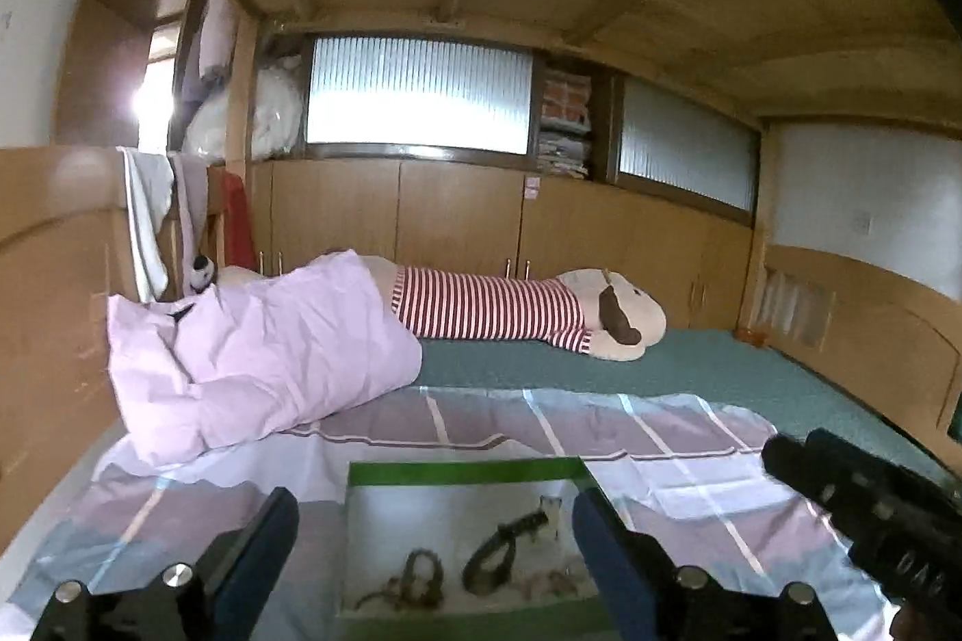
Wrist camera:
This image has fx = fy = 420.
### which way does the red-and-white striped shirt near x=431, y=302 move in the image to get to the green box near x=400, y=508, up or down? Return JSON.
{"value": "down"}

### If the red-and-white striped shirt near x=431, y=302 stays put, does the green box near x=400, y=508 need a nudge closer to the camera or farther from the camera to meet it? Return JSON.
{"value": "farther"}

